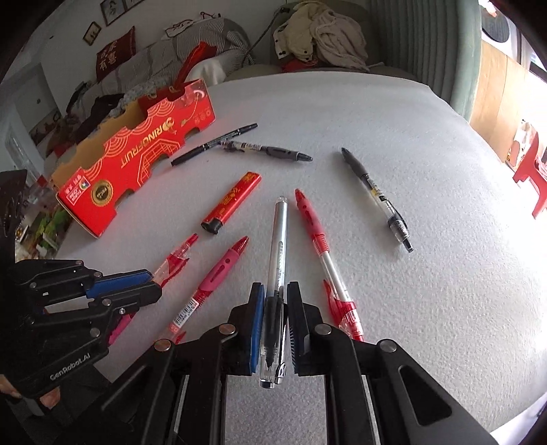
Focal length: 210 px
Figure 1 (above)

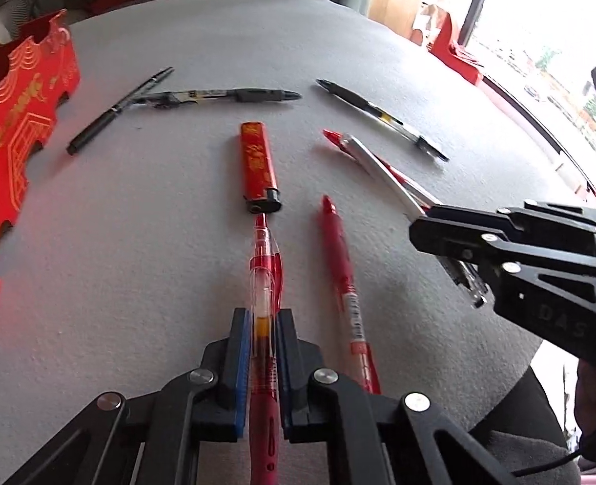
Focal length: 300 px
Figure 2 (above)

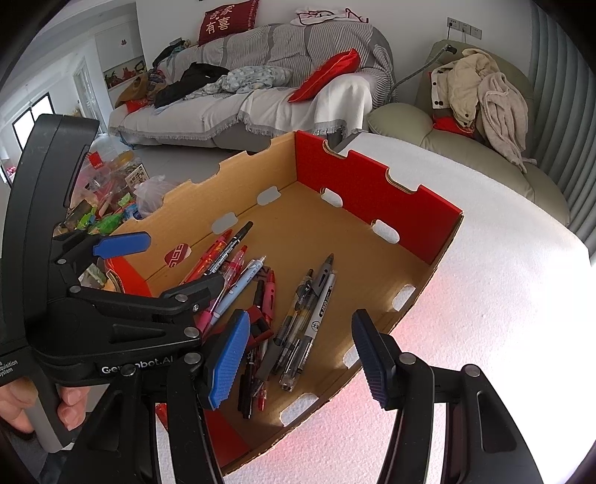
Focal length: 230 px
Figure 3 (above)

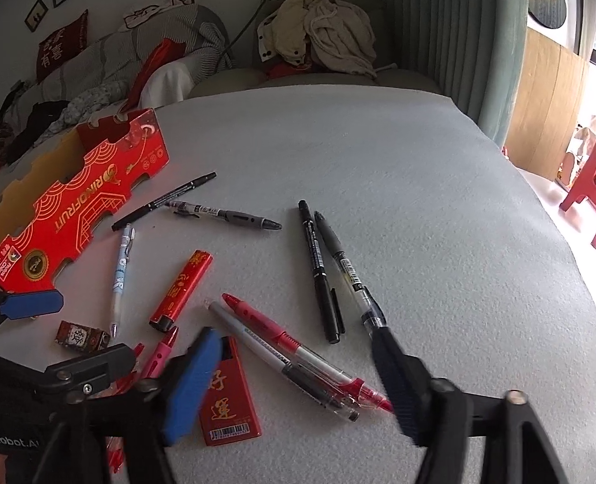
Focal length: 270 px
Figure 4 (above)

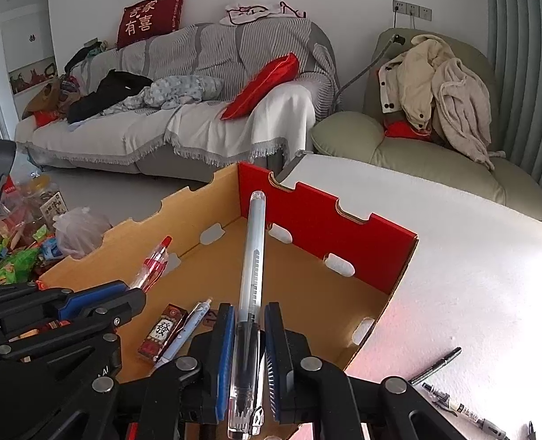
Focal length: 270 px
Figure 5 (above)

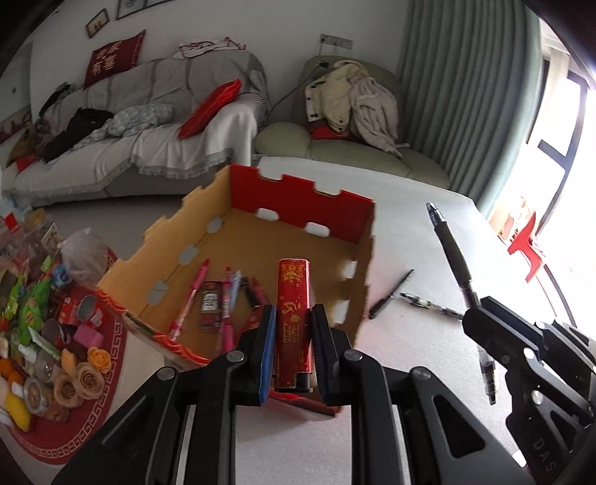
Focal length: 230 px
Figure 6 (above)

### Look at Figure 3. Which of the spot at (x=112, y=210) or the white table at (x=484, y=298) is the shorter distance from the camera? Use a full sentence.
Measured from the camera, the closer of the spot at (x=112, y=210) and the white table at (x=484, y=298) is the white table at (x=484, y=298).

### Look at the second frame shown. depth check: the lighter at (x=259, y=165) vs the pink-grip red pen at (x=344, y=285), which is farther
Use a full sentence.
Of the lighter at (x=259, y=165) and the pink-grip red pen at (x=344, y=285), the more distant from the viewpoint is the lighter.

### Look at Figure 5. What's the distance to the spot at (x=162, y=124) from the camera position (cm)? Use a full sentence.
The photo places the spot at (x=162, y=124) at a depth of 118.6 centimeters.

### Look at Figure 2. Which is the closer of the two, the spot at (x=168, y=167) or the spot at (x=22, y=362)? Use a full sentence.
Looking at the spot at (x=168, y=167) and the spot at (x=22, y=362), the camera sits closer to the spot at (x=22, y=362).

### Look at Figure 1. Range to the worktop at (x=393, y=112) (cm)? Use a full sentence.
The distance between the lens and the worktop at (x=393, y=112) is 28.4 centimeters.

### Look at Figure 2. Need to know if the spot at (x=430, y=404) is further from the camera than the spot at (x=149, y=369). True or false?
False.

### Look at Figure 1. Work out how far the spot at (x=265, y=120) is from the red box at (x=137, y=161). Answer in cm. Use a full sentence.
The direct distance between the spot at (x=265, y=120) and the red box at (x=137, y=161) works out to 20.7 centimeters.

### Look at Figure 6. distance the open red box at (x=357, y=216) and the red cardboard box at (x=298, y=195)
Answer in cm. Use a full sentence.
Measured in 3D, the distance from the open red box at (x=357, y=216) to the red cardboard box at (x=298, y=195) is 9.8 centimeters.

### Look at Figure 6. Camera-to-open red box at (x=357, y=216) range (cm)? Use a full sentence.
From the lens, the open red box at (x=357, y=216) is about 34.1 centimeters away.

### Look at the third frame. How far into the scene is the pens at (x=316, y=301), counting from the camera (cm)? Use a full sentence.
The distance from the camera to the pens at (x=316, y=301) is 22.2 centimeters.

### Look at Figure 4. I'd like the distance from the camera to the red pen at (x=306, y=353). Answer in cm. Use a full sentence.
From the lens, the red pen at (x=306, y=353) is about 15.9 centimeters away.

